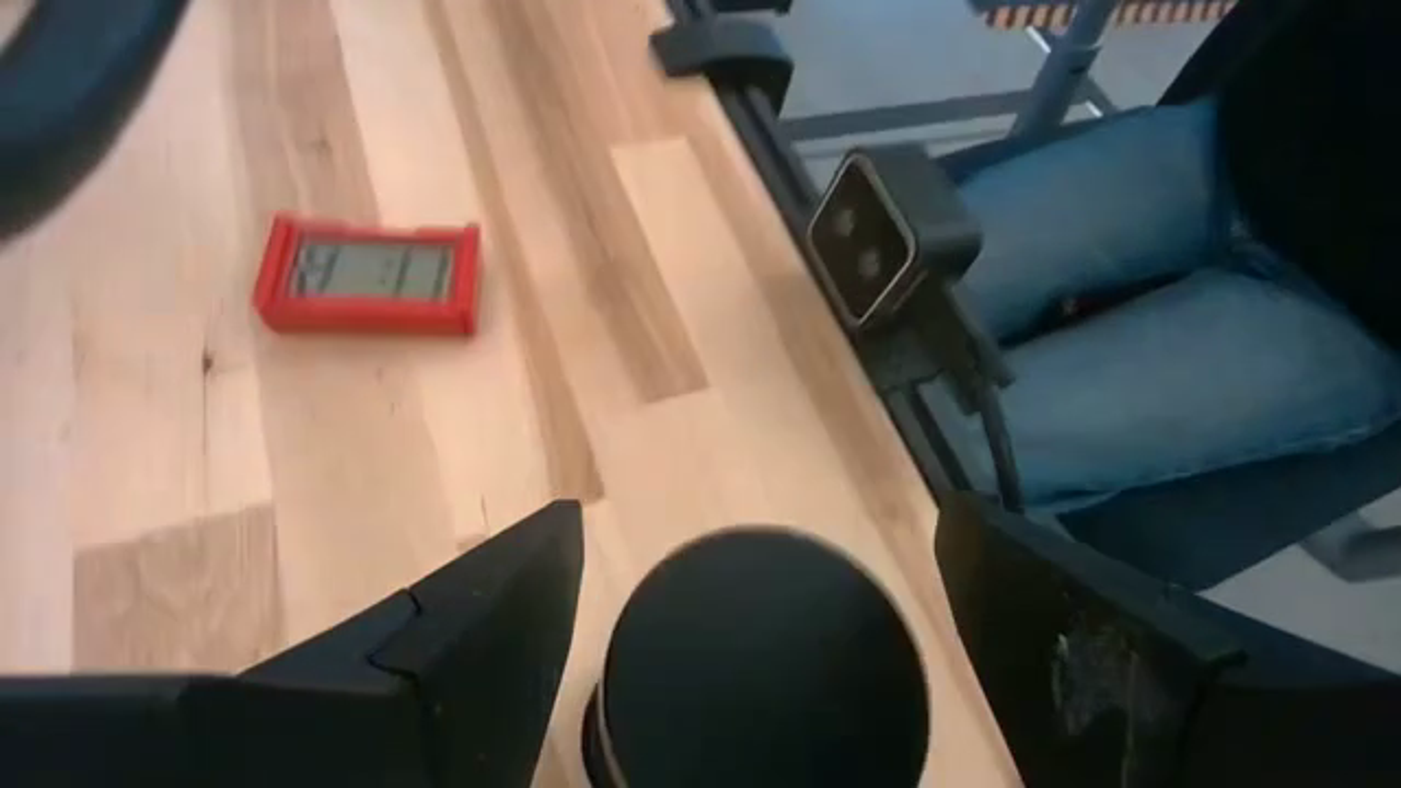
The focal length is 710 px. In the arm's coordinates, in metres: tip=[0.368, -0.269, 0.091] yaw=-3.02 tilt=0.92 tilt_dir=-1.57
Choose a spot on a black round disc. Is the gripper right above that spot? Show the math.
Black round disc: at (756, 668)
Where the gripper would land: (770, 524)
Offset right in the image ≈ -0.005 m
Offset up in the image ≈ -0.023 m
Image right, in the arm's axes = (cos(yaw), sin(yaw)) = (cos(-3.02), sin(-3.02)) = (-0.993, -0.121)
Image up, in the arm's axes = (-sin(yaw), cos(yaw)) = (0.121, -0.993)
Move = offset right × image right + offset up × image up = -0.005 × (-0.993, -0.121) + (-0.023) × (0.121, -0.993) = (0.002, 0.023) m
Target = tip + move = (0.368, -0.269) + (0.002, 0.023) = (0.370, -0.246) m
Length of the move = √(0.002² + 0.023²) = 0.023 m
Lined up (within 0.02 m)? 0.023 ≥ 0.02, so no
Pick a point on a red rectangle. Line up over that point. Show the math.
Red rectangle: at (368, 274)
Where the gripper would land: (770, 524)
Offset right in the image ≈ -0.104 m
Offset up in the image ≈ 0.109 m
Image right, in the arm's axes = (cos(yaw), sin(yaw)) = (cos(-3.02), sin(-3.02)) = (-0.993, -0.121)
Image up, in the arm's axes = (-sin(yaw), cos(yaw)) = (0.121, -0.993)
Move = offset right × image right + offset up × image up = -0.104 × (-0.993, -0.121) + 0.109 × (0.121, -0.993) = (0.116, -0.096) m
Target = tip + move = (0.368, -0.269) + (0.116, -0.096) = (0.484, -0.365) m
Length of the move = √(0.116² + (-0.096)²) = 0.151 m
Lined up already (within 0.02 m)? 0.151 ≥ 0.02, so no
